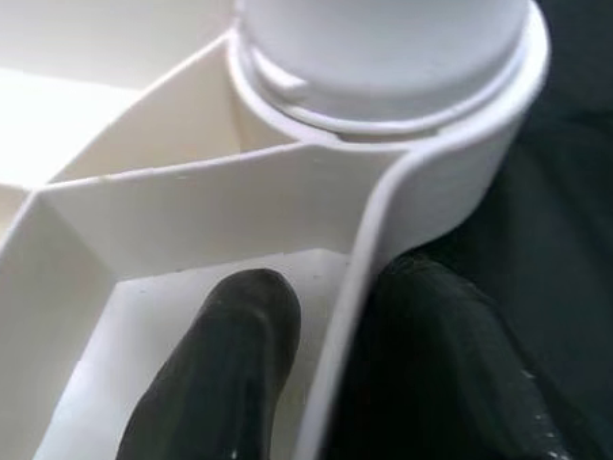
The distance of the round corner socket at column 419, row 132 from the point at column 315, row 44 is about 21 mm.
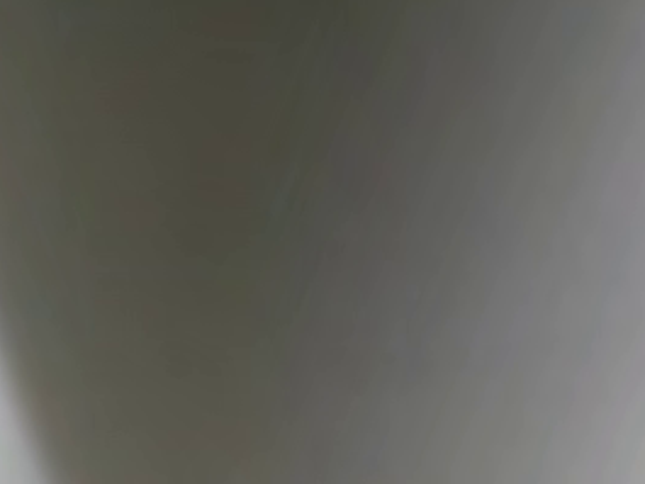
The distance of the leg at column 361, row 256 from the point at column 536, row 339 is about 11 mm.
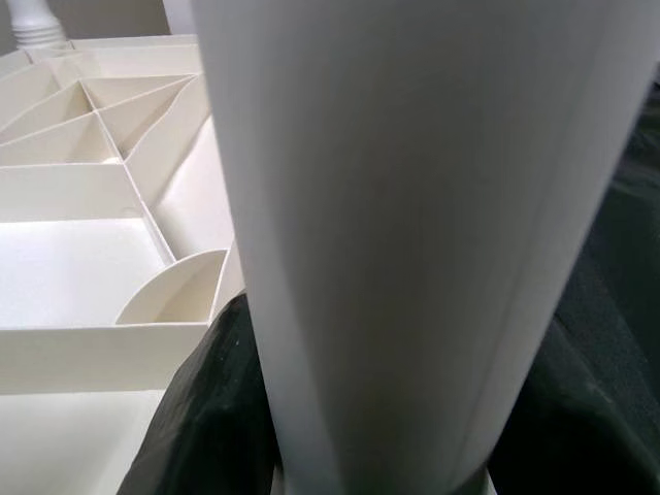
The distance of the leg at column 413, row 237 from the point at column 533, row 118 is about 19 mm.
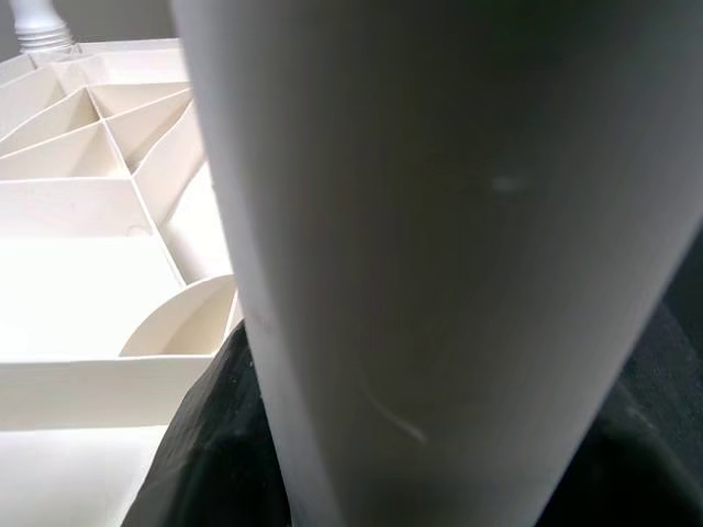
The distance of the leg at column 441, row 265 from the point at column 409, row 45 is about 23 mm.
